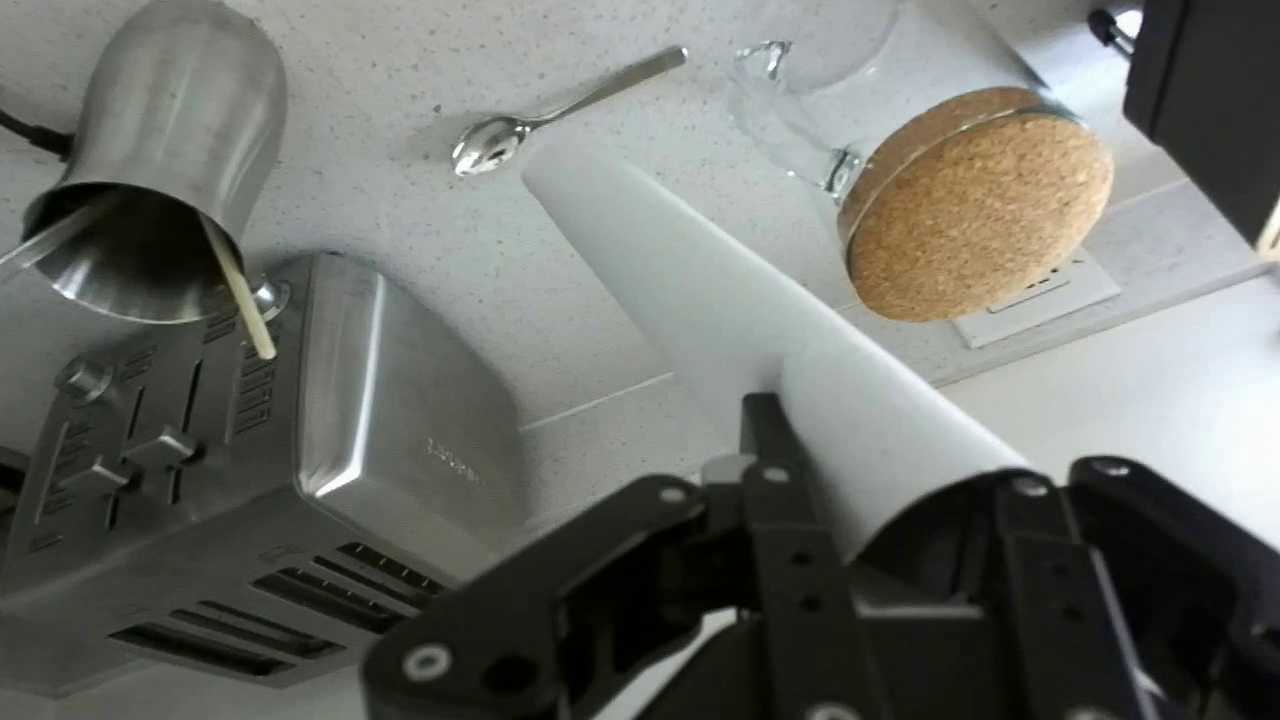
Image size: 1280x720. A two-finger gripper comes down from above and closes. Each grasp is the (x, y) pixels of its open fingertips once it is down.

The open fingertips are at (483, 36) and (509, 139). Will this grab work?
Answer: No

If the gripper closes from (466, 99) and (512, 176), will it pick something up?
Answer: Yes

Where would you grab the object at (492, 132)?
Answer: [[471, 90], [495, 185]]

